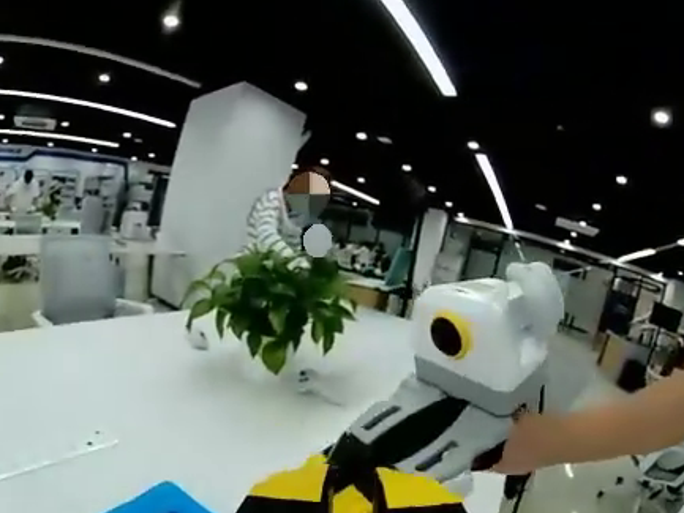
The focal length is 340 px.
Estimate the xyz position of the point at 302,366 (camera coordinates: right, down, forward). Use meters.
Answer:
(-0.112, 0.307, 0.891)

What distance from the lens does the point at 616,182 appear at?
3336 mm

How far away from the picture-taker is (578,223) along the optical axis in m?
4.825

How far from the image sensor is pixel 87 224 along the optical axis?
2383 mm

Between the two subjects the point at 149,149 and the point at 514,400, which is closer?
the point at 514,400

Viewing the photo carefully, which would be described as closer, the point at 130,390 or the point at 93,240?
the point at 130,390

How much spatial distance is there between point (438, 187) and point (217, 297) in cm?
544.7

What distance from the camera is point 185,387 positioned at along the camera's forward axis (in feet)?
2.074

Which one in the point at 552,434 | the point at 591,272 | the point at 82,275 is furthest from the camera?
the point at 591,272

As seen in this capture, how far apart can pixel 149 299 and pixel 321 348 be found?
313.6cm

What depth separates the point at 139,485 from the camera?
32.3 cm

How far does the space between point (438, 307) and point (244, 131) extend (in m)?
3.103

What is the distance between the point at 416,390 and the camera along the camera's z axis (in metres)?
0.191

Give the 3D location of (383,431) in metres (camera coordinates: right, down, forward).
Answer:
(0.023, 0.098, 0.168)

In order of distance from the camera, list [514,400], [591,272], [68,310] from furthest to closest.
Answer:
[591,272] > [68,310] > [514,400]

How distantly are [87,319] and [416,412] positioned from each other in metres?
1.689

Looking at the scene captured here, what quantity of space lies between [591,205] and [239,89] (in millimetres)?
5326

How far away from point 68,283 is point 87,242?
236mm

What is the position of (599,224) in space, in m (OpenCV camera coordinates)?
(4.587, -0.750, 4.692)

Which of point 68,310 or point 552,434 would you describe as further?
point 68,310

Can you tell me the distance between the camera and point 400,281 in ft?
6.533

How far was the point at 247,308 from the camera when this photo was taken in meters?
0.687

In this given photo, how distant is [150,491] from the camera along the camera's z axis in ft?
0.930
